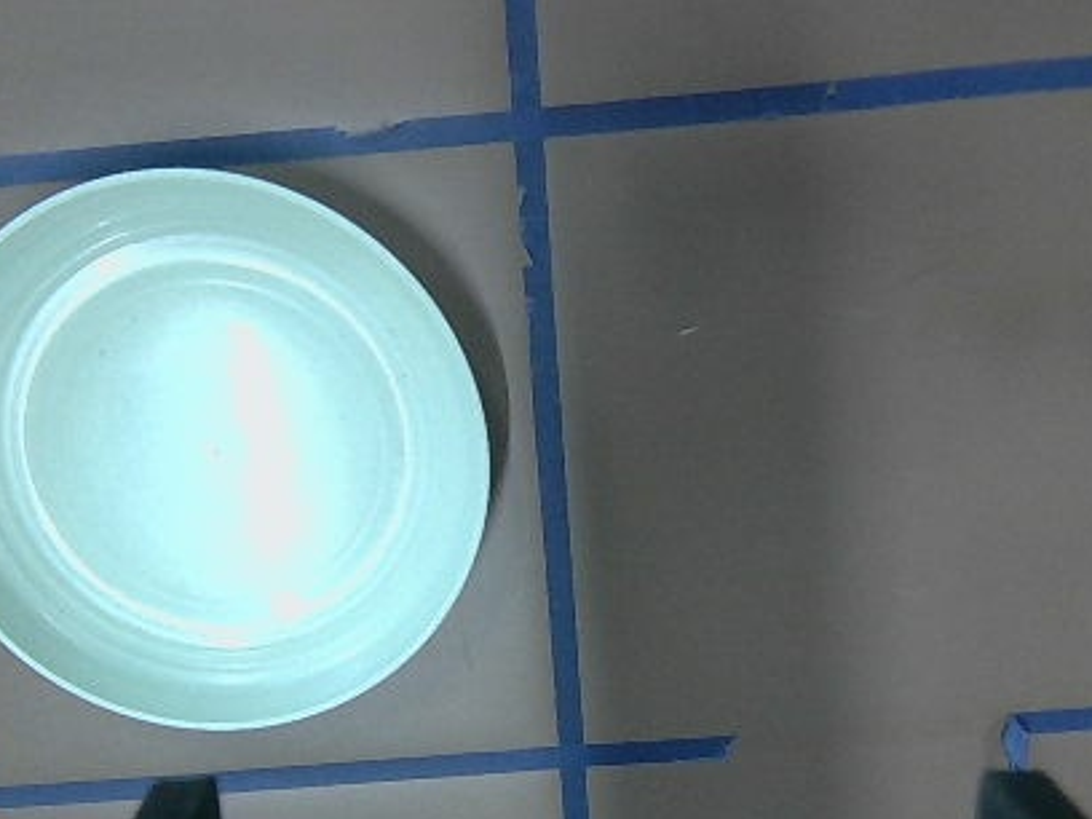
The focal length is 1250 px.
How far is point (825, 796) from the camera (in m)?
0.492
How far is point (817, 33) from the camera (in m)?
0.403
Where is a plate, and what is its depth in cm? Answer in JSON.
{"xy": [202, 450], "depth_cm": 44.4}
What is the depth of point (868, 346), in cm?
43.5
